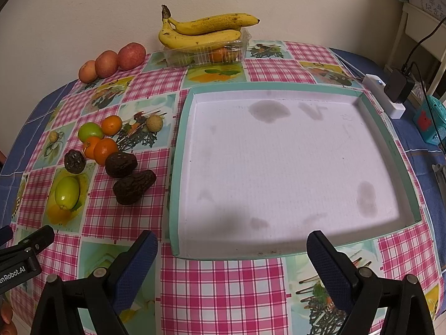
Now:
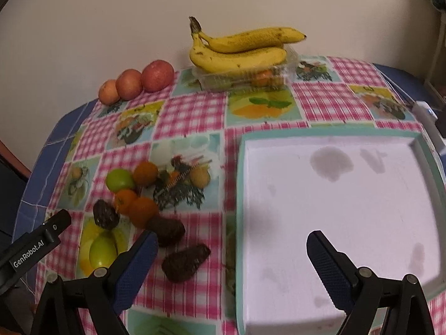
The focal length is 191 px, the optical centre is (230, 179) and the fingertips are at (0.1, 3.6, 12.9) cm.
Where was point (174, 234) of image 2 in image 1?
[126, 165]
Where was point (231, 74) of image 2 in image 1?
[190, 49]
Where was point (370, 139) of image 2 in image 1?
[309, 95]
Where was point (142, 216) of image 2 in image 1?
[104, 154]
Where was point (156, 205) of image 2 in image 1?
[117, 148]
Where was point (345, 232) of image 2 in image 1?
[281, 164]
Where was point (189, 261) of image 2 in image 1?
[136, 182]
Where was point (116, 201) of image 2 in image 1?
[84, 145]
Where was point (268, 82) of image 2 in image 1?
[222, 58]
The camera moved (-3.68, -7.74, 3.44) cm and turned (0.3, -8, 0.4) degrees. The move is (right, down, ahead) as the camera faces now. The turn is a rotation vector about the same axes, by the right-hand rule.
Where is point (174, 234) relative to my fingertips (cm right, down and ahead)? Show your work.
Same point in image 1: (126, 165)
Lens distortion: too large to triangulate
Estimated depth ≈ 19.5 cm
Right of the camera ≈ -6.1 cm
Down from the camera ≈ 6.0 cm
Offset = (right, down, depth) − fingertips = (-6.1, 6.0, 19.5) − (0.1, 3.6, 12.9) = (-6.2, 2.4, 6.6) cm
Is that point where the fingertips would close? no
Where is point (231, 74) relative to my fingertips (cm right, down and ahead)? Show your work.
Same point in image 1: (190, 49)
Lens distortion: too large to triangulate
Estimated depth ≈ 27.6 cm
Right of the camera ≈ 0.2 cm
Down from the camera ≈ -16.9 cm
Offset = (right, down, depth) − fingertips = (0.2, -16.9, 27.6) − (0.1, 3.6, 12.9) = (0.1, -20.5, 14.7) cm
Is that point where the fingertips would close? no
